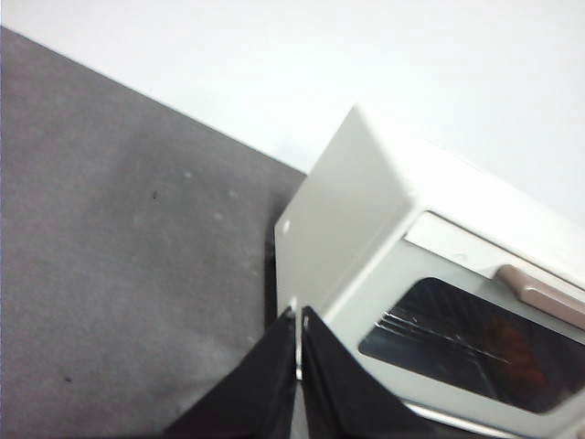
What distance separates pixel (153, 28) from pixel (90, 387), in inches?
20.5 in.
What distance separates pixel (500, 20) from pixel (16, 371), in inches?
28.4 in.
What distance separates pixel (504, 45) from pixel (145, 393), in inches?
26.8 in.
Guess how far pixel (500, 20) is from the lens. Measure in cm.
62.9 cm.
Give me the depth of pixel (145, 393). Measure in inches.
11.2 in.
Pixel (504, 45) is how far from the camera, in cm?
64.8 cm.
